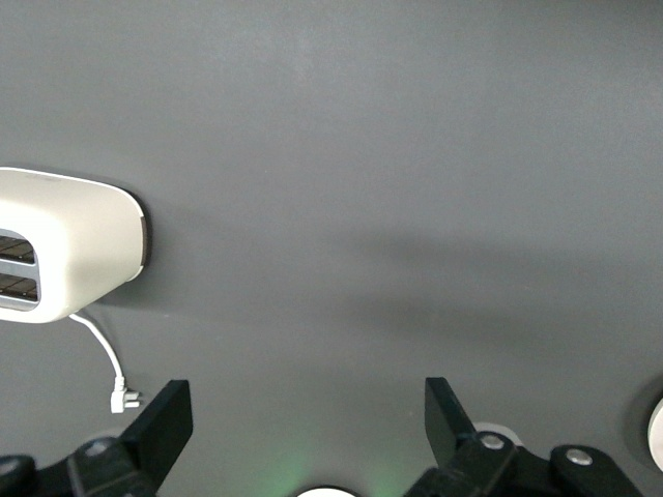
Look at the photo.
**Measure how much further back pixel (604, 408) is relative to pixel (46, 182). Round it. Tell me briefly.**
Around 8 centimeters, I think.

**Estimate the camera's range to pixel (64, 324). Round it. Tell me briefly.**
61 centimeters from the camera.

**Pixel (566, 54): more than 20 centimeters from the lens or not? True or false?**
true

